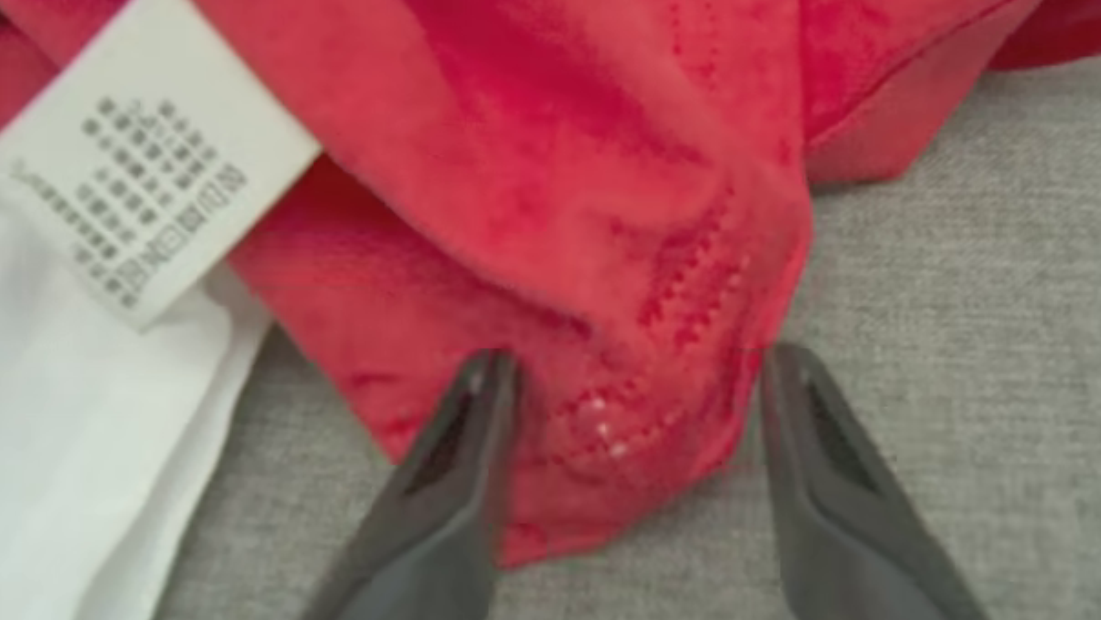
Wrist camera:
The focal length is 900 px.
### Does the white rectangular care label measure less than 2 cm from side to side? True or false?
False.

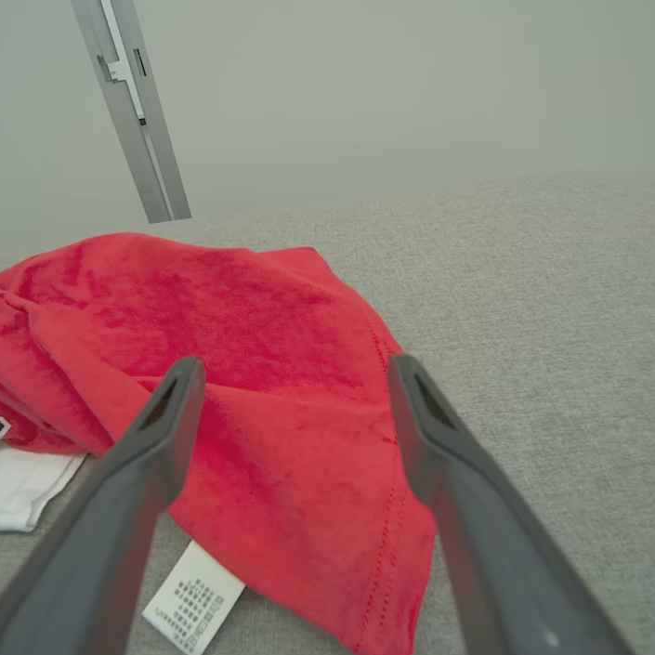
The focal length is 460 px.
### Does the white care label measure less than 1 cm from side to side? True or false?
False.

